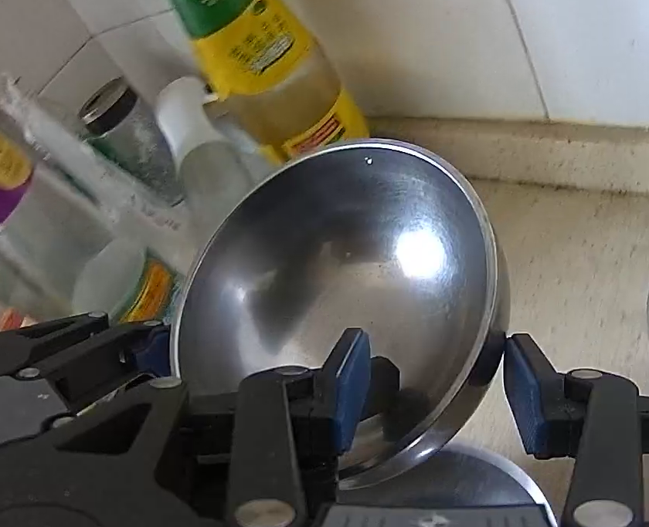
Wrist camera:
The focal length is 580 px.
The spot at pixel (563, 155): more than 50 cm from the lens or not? No
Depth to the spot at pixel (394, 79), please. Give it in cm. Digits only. 36.4
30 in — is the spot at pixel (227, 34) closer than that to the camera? Yes
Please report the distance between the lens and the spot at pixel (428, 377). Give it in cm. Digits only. 15.9
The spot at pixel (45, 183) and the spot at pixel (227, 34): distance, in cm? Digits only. 12.2
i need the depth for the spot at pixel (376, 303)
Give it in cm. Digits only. 18.3
